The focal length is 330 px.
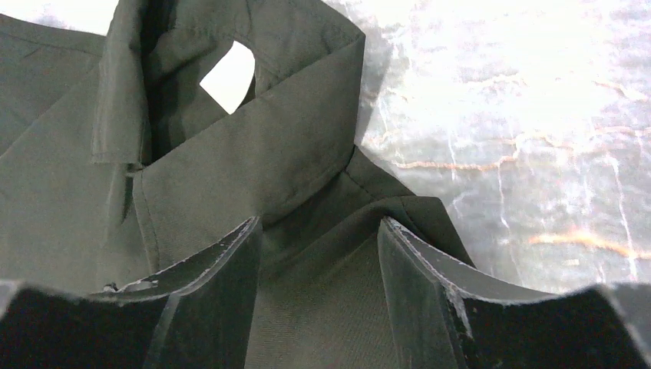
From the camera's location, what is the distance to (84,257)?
0.219m

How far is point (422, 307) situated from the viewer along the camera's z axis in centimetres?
8.6

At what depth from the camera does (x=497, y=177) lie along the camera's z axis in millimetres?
139

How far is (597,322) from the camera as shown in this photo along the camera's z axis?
3.6cm

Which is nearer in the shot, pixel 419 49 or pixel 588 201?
pixel 588 201

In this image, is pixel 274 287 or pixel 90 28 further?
pixel 90 28

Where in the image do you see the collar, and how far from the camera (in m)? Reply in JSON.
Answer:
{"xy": [307, 100], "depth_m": 0.156}

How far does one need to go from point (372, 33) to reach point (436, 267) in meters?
0.120

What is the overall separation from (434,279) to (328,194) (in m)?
0.084

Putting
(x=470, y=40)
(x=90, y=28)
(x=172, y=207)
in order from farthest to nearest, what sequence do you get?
(x=90, y=28), (x=172, y=207), (x=470, y=40)

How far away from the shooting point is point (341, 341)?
15.1 cm

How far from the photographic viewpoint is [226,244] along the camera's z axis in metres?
0.108

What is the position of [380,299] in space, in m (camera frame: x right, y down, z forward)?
(0.025, 0.050, 0.147)

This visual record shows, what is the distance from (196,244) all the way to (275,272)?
42 mm

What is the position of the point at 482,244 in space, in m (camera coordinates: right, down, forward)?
(0.067, 0.025, 0.139)

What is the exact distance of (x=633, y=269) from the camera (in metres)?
0.122

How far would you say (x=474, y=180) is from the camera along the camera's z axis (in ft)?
0.465

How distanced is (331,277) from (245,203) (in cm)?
5.4
